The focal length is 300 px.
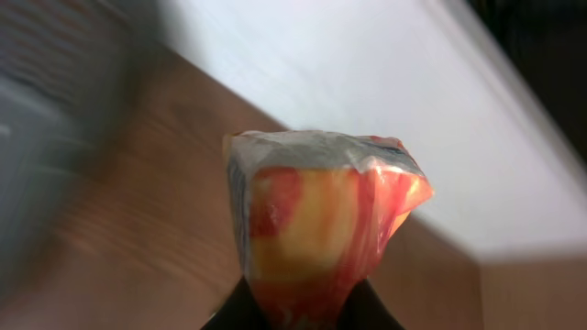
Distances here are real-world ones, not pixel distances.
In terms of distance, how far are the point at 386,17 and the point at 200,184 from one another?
37.6cm

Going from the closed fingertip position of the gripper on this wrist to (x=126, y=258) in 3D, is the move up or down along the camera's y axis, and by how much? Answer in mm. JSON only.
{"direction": "down", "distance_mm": 93}

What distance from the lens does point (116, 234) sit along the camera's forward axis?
0.405 metres

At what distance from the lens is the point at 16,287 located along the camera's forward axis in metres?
0.333

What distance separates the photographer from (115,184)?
0.419 meters

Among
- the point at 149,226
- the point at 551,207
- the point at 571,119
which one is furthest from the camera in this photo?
the point at 551,207

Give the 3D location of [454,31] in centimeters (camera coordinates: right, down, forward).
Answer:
(22.2, -18.9, 41.4)

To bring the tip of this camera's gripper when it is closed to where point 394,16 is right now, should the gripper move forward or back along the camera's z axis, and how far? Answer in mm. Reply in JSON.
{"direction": "forward", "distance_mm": 297}

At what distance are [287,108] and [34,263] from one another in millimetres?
446

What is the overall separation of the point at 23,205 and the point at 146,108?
20.5 cm

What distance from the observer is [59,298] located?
0.351 m

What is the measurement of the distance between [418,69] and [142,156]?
0.443 metres

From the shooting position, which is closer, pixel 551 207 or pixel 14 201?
pixel 14 201

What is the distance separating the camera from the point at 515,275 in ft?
3.009

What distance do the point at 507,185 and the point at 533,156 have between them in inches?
4.70

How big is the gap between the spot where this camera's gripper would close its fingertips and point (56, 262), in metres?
0.401

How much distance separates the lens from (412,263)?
790 mm

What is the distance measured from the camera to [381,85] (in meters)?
0.495

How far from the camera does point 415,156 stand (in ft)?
2.106

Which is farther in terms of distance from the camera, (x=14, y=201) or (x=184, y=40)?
(x=184, y=40)

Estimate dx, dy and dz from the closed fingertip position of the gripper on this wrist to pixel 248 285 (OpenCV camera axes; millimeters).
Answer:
(-11, -5, -23)

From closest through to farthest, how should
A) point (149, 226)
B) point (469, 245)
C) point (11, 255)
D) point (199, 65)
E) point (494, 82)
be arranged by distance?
point (11, 255), point (149, 226), point (494, 82), point (199, 65), point (469, 245)

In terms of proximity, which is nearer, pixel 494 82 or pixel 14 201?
pixel 14 201

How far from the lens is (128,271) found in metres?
0.401

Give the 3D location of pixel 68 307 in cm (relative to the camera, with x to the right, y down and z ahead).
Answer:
(-27.3, 17.0, 35.4)

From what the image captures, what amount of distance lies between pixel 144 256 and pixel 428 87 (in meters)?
0.502

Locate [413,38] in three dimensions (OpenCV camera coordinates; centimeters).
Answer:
(16.3, -17.8, 41.2)
